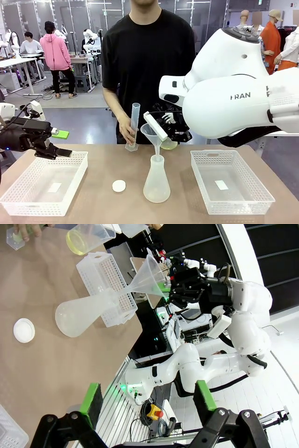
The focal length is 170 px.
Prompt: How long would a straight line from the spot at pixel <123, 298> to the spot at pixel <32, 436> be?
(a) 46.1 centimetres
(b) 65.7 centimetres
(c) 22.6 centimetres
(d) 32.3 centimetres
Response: b

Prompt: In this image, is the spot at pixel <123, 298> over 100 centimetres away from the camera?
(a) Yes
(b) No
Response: b

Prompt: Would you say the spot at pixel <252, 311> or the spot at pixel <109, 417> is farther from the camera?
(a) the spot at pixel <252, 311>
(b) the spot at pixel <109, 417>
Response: b

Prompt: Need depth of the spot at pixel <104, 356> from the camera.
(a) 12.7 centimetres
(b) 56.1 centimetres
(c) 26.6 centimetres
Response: b

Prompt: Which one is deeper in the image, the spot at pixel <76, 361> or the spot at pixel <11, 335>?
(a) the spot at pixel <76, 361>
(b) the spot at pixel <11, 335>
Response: a

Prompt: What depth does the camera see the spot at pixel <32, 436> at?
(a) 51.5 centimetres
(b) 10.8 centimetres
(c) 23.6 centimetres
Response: c

